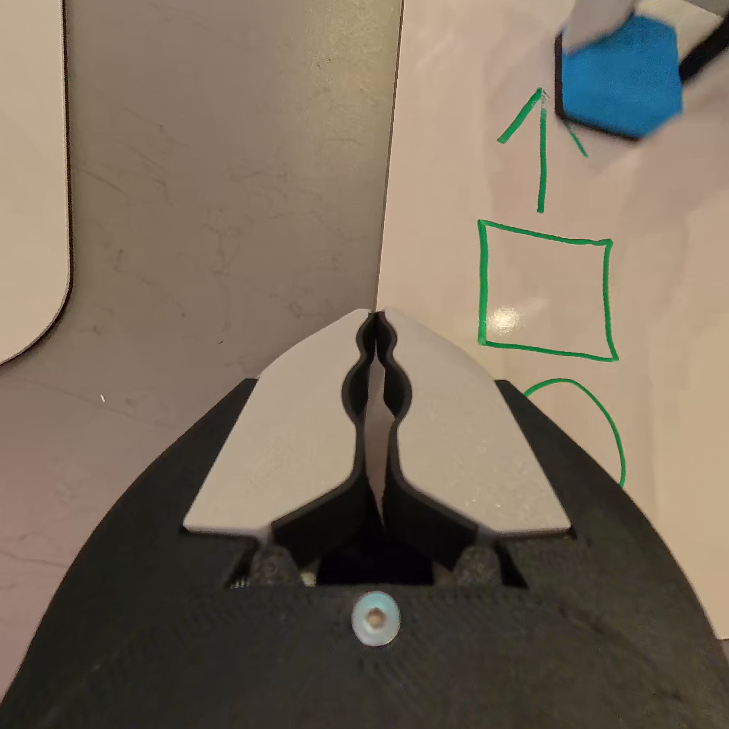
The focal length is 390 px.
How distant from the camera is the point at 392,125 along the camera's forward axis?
0.157 meters

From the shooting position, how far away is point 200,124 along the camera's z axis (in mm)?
139

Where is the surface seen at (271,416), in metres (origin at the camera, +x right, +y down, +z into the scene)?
(-0.019, 0.011, 0.085)

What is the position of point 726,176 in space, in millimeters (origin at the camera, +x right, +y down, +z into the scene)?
(192, -100, 198)

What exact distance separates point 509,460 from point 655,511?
0.137 metres

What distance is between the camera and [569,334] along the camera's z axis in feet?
0.539

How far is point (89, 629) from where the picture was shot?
0.178ft

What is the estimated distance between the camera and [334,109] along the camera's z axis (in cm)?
15.2

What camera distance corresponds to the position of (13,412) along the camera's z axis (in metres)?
0.118

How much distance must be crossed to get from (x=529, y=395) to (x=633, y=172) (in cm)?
12.7

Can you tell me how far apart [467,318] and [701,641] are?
0.117 meters

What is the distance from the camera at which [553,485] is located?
7.0 cm

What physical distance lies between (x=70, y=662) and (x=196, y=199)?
0.129 meters

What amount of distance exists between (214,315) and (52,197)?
59 millimetres

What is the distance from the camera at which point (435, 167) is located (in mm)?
159

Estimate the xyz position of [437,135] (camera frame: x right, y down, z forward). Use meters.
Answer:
(0.031, -0.097, 0.161)

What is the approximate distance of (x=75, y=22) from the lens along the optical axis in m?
0.133

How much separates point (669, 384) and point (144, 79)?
9.56 inches
